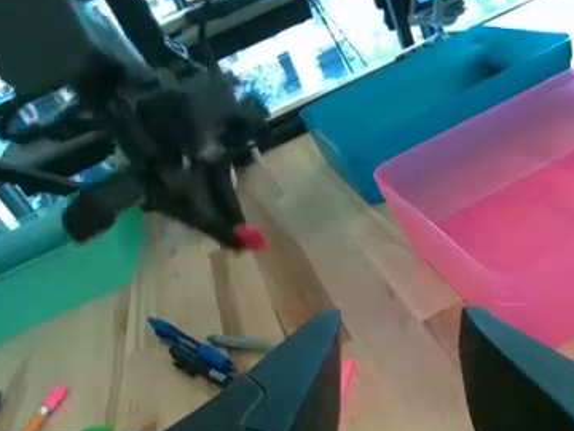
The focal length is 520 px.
**Relative to the gripper's current aim, how far over and up or down is the pink eraser at 55,398?
A: left 251 mm, then up 204 mm
B: right 251 mm, then up 204 mm
C: left 251 mm, then down 204 mm
D: right 251 mm, then down 204 mm**
C

**What is the forward (approach-axis) distance from the jaw tips to the pink eraser at 55,398?
A: 241 mm
B: 77 mm
C: 425 mm
D: 136 mm**
A

